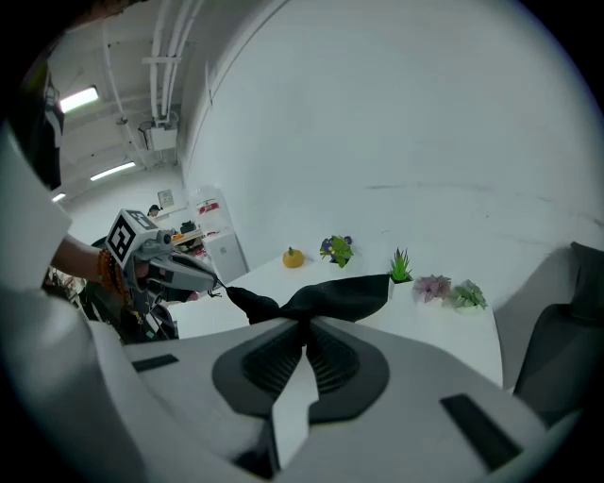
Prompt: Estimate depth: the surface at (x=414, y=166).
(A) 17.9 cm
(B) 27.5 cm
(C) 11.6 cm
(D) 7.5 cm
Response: B

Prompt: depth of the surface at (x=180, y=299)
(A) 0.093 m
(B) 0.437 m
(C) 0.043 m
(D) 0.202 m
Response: D

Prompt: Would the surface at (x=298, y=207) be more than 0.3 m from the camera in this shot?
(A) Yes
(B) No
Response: A

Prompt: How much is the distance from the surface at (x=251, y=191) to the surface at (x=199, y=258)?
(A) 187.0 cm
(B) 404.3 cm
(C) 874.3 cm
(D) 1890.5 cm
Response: A

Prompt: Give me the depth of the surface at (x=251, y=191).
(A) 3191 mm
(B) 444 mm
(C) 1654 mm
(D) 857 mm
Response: D

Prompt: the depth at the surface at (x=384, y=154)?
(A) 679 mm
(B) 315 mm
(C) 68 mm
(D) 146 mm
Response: B

